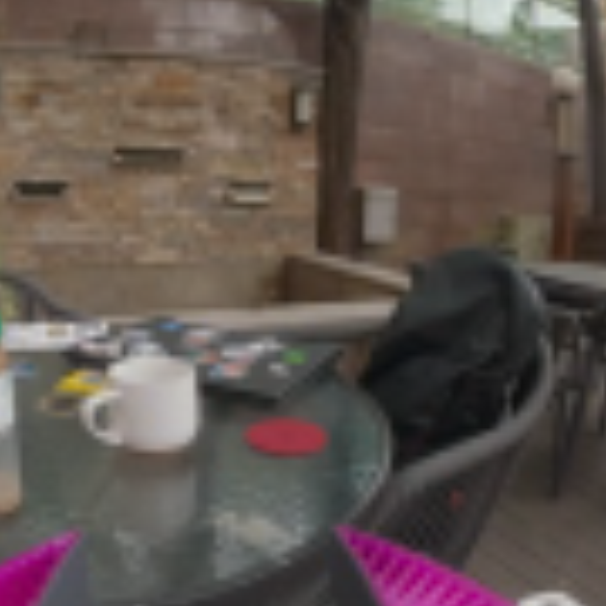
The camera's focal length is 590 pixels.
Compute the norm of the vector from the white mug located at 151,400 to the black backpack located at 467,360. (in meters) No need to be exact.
0.5 m
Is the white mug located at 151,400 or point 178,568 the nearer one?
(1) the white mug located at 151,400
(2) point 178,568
(2)
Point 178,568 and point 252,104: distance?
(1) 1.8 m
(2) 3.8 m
(2)
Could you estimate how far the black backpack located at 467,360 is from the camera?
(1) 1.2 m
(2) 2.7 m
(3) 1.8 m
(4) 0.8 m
(4)
